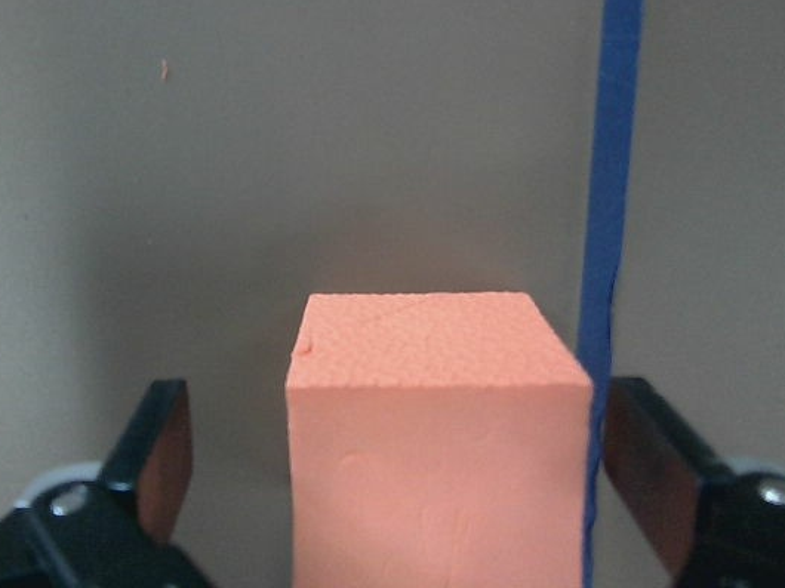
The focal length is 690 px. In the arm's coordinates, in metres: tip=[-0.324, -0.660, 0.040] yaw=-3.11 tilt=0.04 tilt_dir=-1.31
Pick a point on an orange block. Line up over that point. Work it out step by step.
Orange block: at (440, 406)
Spot straight below the gripper: (395, 398)
Gap right in the image: about 0.007 m
Gap up in the image: about 0.009 m
Image right, in the arm's axes = (cos(yaw), sin(yaw)) = (cos(-3.11), sin(-3.11)) = (-1.000, -0.032)
Image up, in the arm's axes = (-sin(yaw), cos(yaw)) = (0.032, -1.000)
Move = gap right * image right + gap up * image up = 0.007 * (-1.000, -0.032) + 0.009 * (0.032, -1.000) = (-0.007, -0.009) m
Target = tip + move = (-0.324, -0.660) + (-0.007, -0.009) = (-0.331, -0.669) m
Length of the move = sqrt((-0.007)^2 + (-0.009)^2) = 0.011 m
Already lined up (within 0.02 m)? 0.011 < 0.02, so yes
